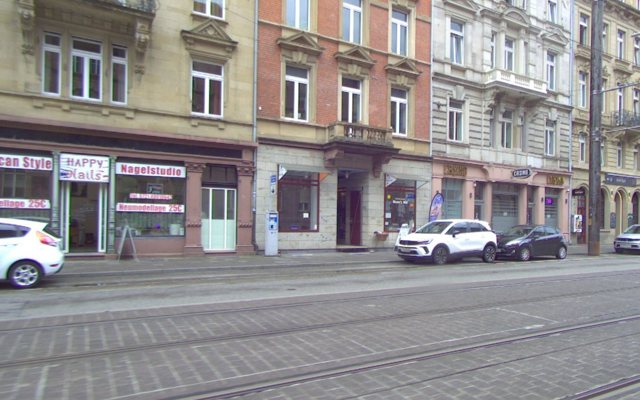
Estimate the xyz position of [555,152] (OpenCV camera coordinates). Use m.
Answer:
(14.29, -2.77, 26.19)

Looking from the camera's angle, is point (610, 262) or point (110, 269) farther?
point (610, 262)

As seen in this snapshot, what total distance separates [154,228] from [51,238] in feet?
18.3

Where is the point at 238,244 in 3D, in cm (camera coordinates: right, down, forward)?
(-304, 161, 1624)

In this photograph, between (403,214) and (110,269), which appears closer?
(110,269)

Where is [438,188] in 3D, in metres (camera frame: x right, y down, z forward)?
(5.89, -0.52, 21.43)

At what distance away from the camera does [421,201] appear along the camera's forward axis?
68.3 ft

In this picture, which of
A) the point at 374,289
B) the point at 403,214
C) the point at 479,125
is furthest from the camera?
the point at 479,125

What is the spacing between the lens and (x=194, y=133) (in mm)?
15480

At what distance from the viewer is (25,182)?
59.2 ft

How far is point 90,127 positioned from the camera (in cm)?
1403

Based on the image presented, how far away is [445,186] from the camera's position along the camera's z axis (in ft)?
72.1

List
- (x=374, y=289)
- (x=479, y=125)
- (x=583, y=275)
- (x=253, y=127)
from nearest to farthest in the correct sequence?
(x=374, y=289), (x=583, y=275), (x=253, y=127), (x=479, y=125)

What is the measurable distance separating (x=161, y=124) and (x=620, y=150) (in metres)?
30.3

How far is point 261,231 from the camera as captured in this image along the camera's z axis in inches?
661

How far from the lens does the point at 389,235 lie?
65.0 feet

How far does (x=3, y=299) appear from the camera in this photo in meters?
7.66

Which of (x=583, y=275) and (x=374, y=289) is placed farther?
(x=583, y=275)

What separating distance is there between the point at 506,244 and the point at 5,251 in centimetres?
1610

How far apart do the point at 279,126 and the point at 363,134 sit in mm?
3558

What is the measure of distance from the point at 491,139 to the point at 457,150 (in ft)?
9.08

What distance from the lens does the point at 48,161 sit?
1363 centimetres

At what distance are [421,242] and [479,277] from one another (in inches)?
175
